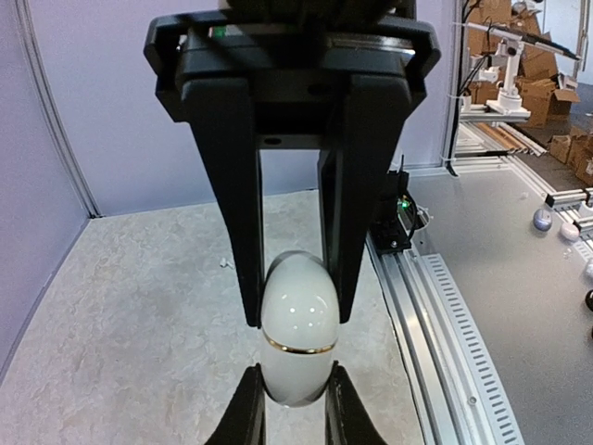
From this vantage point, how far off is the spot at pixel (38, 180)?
Around 23.6 inches.

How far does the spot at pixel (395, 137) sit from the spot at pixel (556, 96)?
Around 177.2 inches.

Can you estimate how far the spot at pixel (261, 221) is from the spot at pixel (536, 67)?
Around 172.4 inches.

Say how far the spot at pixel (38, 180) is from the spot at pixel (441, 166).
Around 41.4 inches.

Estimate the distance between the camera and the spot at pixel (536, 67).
Around 108.4 inches.

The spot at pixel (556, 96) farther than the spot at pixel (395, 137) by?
Around 106.9 inches.

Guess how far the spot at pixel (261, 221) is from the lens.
Around 3.9 inches.

